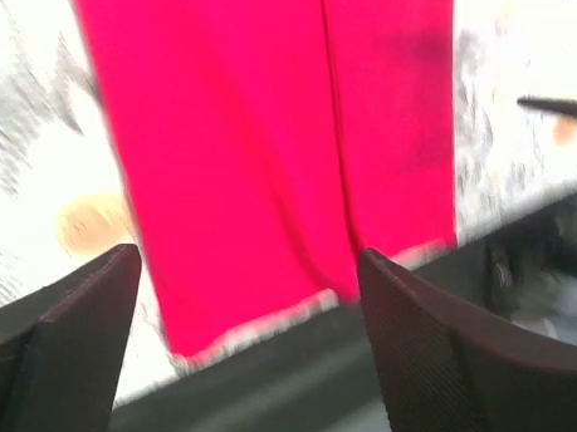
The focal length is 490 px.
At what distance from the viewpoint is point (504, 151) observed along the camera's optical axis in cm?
41.0

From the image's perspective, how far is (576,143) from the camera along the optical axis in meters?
0.465

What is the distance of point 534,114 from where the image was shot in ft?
1.365

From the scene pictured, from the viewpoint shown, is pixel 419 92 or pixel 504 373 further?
pixel 419 92

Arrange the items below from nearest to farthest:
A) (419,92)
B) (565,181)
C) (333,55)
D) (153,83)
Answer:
(153,83)
(333,55)
(419,92)
(565,181)

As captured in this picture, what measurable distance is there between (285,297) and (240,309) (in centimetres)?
3.4

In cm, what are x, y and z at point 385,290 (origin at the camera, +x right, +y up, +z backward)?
(2.4, -1.9, -12.6)

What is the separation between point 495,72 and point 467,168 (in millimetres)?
74

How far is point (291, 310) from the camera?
1.111 ft

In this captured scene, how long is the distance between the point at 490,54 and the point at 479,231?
0.476ft

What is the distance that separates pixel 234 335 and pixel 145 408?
2.75 inches

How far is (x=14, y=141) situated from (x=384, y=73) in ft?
0.710

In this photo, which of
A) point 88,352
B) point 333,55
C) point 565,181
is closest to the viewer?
point 88,352

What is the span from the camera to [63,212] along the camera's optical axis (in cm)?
23.4

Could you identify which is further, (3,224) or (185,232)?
(185,232)

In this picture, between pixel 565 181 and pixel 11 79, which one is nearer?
pixel 11 79

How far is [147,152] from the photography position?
24.5 cm

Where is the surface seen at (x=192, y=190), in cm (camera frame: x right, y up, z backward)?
(-5.2, 1.4, -26.6)

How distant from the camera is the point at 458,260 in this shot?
1.390 feet

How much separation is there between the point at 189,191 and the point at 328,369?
19.2 centimetres

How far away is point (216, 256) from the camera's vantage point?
28.9cm

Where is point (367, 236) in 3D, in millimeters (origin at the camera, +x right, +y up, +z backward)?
(55, -14, -350)

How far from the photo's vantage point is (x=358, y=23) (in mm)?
289
